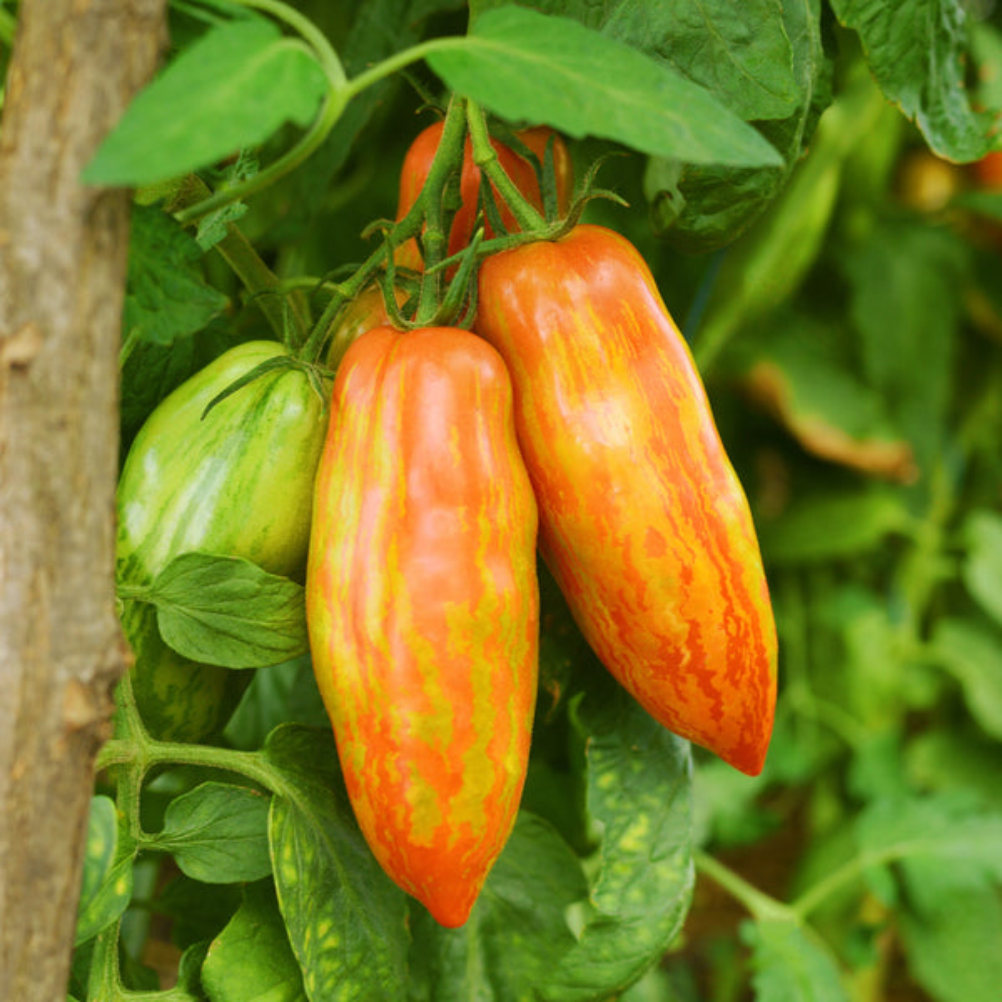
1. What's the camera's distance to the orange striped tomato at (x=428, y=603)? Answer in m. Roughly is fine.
0.31
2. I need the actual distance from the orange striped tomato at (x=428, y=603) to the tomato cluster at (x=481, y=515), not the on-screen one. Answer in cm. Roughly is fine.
2
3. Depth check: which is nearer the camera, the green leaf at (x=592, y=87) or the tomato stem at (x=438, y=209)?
green leaf
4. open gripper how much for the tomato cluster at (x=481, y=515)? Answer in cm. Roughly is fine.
12
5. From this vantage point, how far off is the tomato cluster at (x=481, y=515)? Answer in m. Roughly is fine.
0.32
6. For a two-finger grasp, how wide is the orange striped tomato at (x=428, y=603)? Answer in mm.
43
